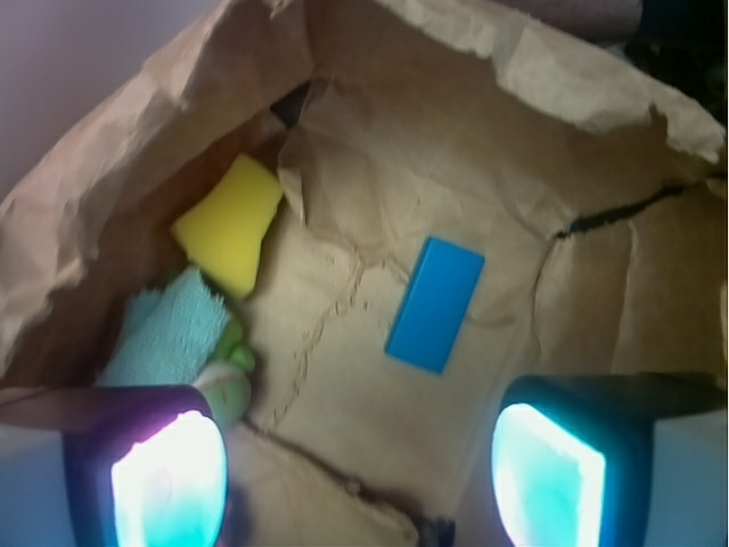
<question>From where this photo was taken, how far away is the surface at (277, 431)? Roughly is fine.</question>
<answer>19 cm</answer>
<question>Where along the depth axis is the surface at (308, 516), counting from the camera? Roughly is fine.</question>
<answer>18 cm</answer>
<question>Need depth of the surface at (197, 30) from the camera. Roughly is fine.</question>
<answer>9 cm</answer>
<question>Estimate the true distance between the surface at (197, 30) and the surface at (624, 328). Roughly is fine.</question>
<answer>17 cm</answer>
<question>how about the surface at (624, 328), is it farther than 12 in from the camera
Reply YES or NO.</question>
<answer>NO</answer>
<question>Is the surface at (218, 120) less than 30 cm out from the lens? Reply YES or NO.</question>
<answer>YES</answer>
